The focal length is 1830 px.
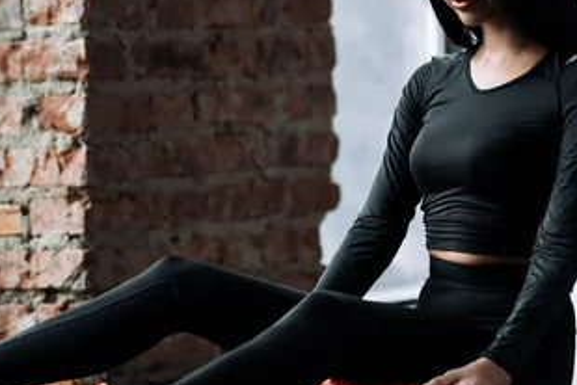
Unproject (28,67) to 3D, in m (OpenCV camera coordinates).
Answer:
(-0.50, -0.24, 3.49)

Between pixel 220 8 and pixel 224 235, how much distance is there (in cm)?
45

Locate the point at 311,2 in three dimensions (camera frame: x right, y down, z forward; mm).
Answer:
(49, -397, 3825)

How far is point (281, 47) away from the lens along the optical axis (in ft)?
12.3

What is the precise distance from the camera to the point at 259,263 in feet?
12.2

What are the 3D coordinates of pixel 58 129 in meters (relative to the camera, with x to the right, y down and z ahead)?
(-0.44, -0.12, 3.45)

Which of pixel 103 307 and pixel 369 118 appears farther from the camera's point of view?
pixel 369 118

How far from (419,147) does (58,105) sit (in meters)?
0.94

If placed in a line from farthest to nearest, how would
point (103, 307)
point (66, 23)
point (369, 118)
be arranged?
point (369, 118)
point (66, 23)
point (103, 307)

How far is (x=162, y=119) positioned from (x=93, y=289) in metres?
0.36

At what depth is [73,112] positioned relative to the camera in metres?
3.43

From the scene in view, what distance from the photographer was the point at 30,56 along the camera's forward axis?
3481 millimetres

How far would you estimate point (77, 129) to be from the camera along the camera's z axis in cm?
342

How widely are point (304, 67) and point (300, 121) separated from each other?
113mm

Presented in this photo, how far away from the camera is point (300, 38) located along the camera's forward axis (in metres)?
3.80

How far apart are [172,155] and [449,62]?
0.87m

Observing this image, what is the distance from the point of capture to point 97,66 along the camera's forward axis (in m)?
3.42

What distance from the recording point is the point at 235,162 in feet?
12.0

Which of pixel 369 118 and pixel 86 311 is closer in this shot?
pixel 86 311

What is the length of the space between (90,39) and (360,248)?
2.83ft

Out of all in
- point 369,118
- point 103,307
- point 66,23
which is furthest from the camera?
point 369,118

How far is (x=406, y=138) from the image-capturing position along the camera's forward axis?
2842mm
